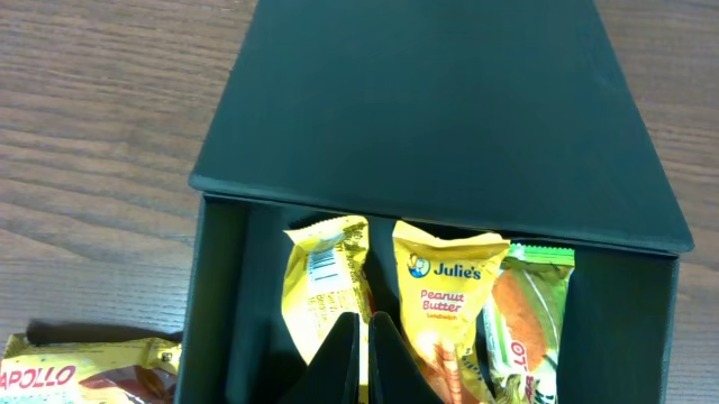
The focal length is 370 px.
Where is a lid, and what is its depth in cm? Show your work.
Location: (435, 111)
Opposite edges: (230, 76), (645, 128)
Apparent size = sqrt((645 - 230)^2 + (128 - 76)^2) = 418 px
Real size ≈ 19.2 cm
Distance from the camera = focal length * real size / apparent size = 370 * 19.2 / 418 = 17.0 cm
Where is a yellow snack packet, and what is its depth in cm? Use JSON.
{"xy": [114, 372], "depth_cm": 18.3}
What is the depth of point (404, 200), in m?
0.136
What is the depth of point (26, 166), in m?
0.206
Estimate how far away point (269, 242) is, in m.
0.212
